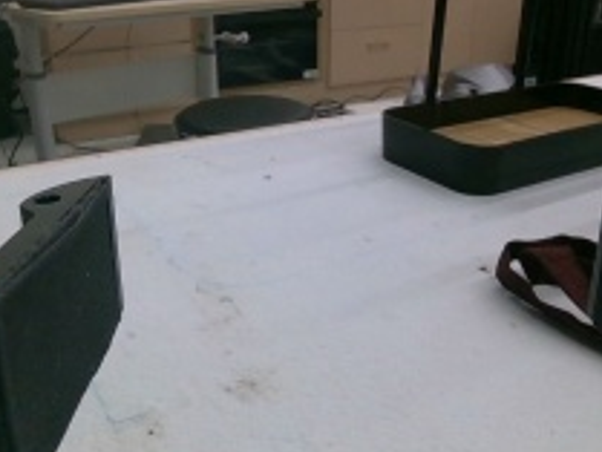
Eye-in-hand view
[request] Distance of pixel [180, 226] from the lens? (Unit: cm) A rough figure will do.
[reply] Depth: 33 centimetres.
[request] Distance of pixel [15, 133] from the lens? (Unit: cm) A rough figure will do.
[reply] Depth: 244 centimetres.
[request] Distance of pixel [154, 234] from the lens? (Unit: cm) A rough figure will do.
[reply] Depth: 32 centimetres.
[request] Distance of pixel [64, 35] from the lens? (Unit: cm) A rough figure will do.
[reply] Depth: 225 centimetres.
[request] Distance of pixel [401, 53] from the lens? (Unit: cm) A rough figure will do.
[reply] Depth: 314 centimetres.
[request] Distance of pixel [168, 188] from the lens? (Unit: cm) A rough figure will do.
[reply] Depth: 37 centimetres.
